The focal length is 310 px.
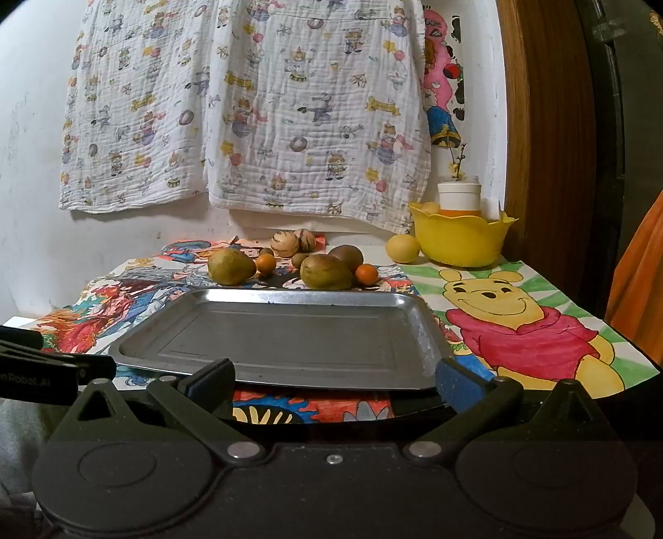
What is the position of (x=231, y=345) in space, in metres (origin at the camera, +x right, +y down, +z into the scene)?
(-0.102, 0.058, 0.289)

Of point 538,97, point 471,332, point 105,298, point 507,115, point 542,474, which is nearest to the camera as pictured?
point 542,474

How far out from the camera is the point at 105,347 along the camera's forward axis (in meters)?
0.26

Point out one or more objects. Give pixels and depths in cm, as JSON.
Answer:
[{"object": "empty tray", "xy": [290, 331], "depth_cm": 31.7}, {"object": "pears", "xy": [231, 266], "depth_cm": 42.7}]

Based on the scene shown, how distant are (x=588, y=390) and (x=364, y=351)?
223mm

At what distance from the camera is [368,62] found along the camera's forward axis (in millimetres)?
520

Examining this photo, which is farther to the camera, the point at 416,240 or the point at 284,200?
the point at 284,200

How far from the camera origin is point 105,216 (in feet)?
2.12

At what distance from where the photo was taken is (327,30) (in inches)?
19.41

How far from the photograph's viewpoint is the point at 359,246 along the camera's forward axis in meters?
0.67

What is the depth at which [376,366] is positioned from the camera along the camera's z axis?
0.831 feet

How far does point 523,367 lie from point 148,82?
89.6 cm

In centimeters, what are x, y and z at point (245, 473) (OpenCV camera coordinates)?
(-1.7, 3.4, 4.7)

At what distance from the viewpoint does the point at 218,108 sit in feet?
1.69

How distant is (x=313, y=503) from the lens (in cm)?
4.1

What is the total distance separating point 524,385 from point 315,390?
0.582 ft

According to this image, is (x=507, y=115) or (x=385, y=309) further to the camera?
(x=507, y=115)

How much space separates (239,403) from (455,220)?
41.8 centimetres
